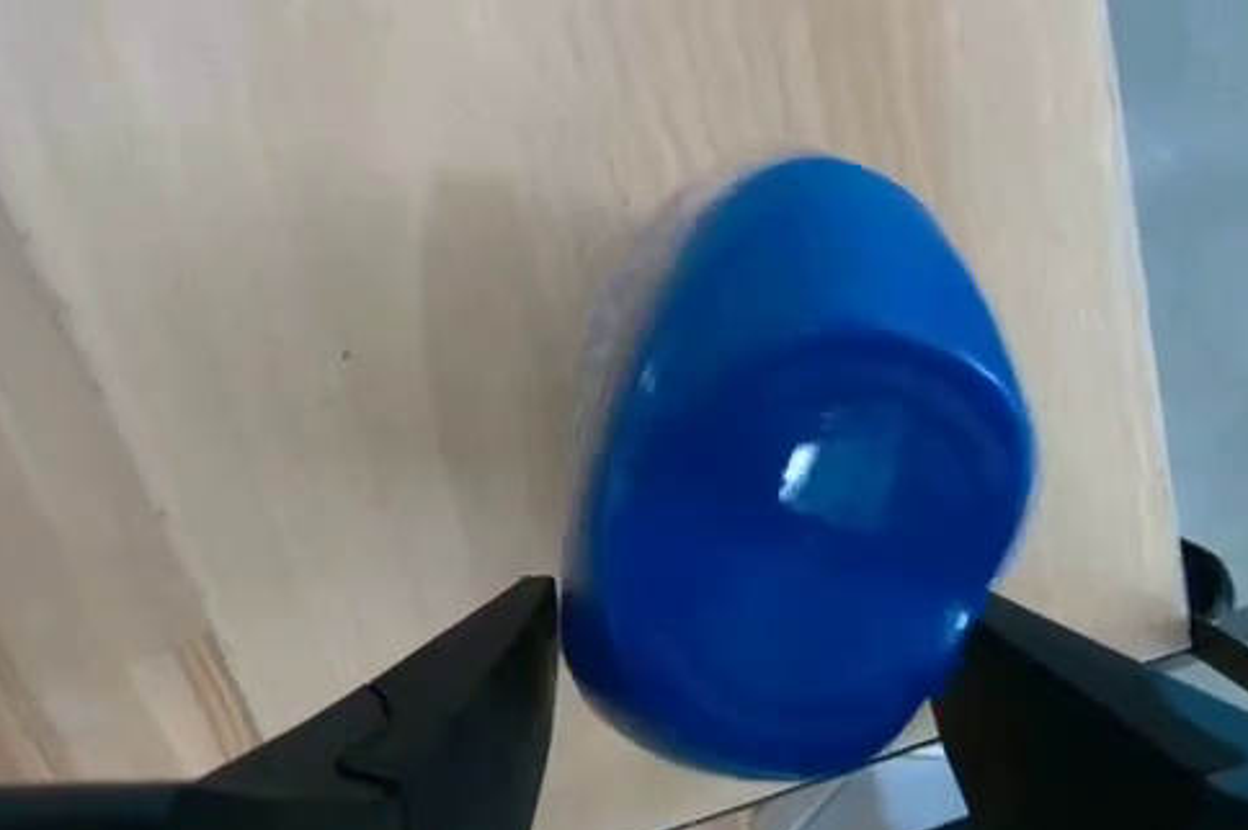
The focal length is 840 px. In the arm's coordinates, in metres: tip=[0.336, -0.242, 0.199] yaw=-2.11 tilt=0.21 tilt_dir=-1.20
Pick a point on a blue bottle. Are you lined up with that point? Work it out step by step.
Blue bottle: pixel (805, 488)
Where the gripper would land: (752, 607)
Error right in the image ≈ -0.003 m
Error up in the image ≈ 0.023 m
Image right, in the arm's axes = (cos(yaw), sin(yaw)) = (cos(-2.11), sin(-2.11)) = (-0.513, -0.858)
Image up, in the arm's axes = (-sin(yaw), cos(yaw)) = (0.858, -0.513)
Move = error right * image right + error up * image up = -0.003 * (-0.513, -0.858) + 0.023 * (0.858, -0.513) = (0.021, -0.009) m
Target = tip + move = (0.336, -0.242) + (0.021, -0.009) = (0.357, -0.251) m
Length of the move = sqrt(0.021^2 + (-0.009)^2) = 0.023 m
Lined up (within 0.02 m)? 0.023 >= 0.02, so no
